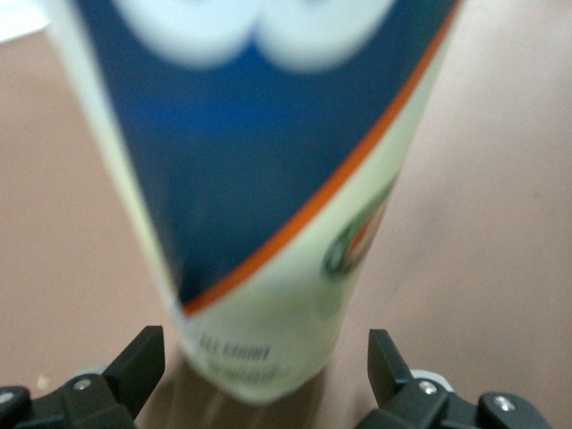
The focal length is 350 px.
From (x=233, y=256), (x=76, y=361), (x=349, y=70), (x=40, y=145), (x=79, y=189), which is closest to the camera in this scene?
(x=349, y=70)

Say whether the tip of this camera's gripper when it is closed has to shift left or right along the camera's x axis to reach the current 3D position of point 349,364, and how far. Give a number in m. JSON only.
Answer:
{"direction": "right", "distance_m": 0.041}

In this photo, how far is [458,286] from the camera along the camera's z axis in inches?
8.18

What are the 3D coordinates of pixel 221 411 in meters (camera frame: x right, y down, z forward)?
(-0.030, 0.087, 0.155)

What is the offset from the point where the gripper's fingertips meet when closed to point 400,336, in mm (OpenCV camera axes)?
(70, 1, 20)

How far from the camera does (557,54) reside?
1.503 feet

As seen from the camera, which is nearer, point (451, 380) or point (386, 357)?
point (386, 357)

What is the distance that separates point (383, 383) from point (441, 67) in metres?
0.401

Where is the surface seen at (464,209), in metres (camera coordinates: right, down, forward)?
(0.128, -0.006, 0.252)

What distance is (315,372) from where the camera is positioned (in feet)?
0.558

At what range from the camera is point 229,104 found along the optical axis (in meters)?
0.061

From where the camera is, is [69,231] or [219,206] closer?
[219,206]

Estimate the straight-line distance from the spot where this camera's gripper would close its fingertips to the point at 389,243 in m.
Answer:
0.108

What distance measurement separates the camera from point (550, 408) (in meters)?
0.164

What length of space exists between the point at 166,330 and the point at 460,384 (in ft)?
0.493

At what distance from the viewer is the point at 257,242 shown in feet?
0.267

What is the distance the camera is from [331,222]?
8.3 centimetres

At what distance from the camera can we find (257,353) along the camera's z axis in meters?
0.115

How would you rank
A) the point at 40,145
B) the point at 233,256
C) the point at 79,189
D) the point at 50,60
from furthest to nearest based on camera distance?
the point at 50,60 → the point at 40,145 → the point at 79,189 → the point at 233,256

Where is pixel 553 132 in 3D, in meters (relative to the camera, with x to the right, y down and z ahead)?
(0.254, -0.082, 0.329)

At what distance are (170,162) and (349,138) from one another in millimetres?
36

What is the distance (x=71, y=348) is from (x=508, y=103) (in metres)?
0.432

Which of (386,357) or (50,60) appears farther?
(50,60)

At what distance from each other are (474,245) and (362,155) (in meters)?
0.191

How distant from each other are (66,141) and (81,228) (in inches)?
3.94

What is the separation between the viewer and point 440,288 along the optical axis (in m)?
0.206

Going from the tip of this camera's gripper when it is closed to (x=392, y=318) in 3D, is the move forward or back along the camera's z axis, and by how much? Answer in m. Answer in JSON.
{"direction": "forward", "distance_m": 0.027}
